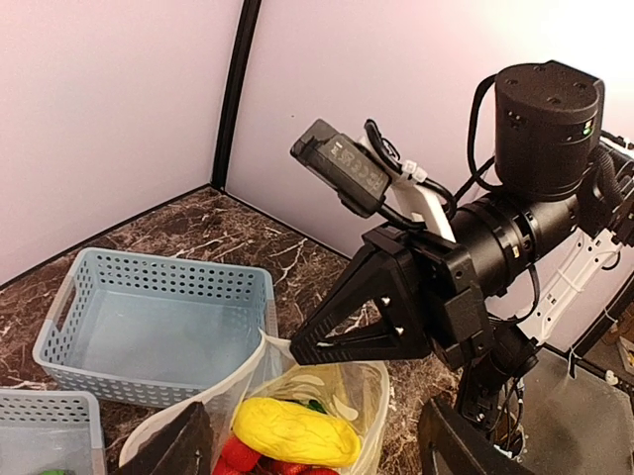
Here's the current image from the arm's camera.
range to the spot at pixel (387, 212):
0.178 m
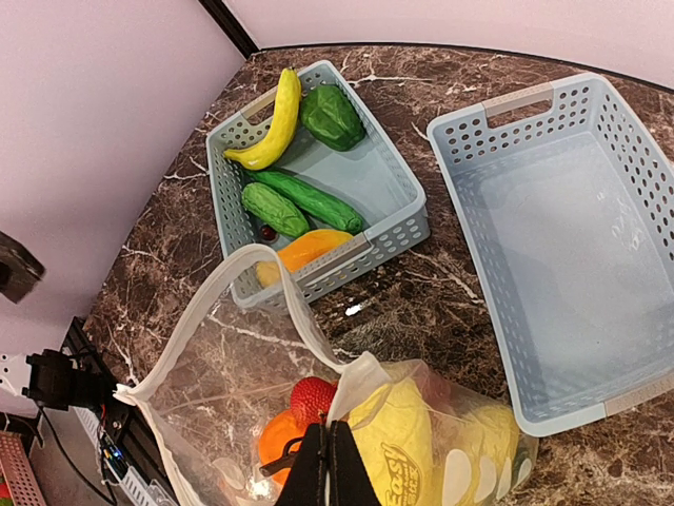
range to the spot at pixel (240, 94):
0.664 m
